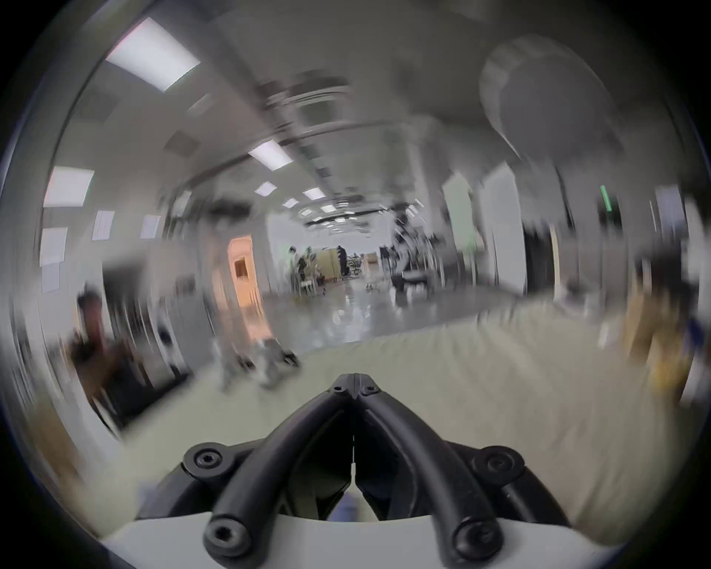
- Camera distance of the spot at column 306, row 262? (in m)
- 5.81 m
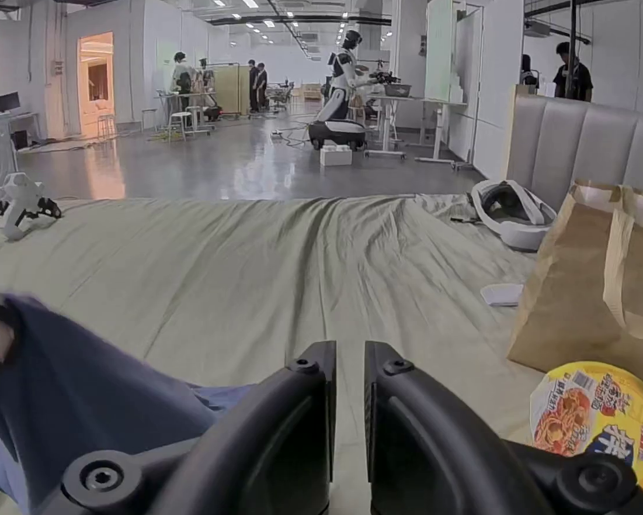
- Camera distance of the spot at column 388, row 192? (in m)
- 2.66 m
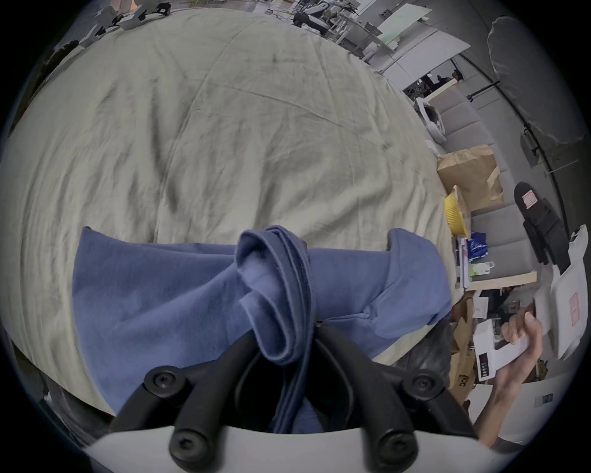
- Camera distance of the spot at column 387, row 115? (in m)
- 0.36 m
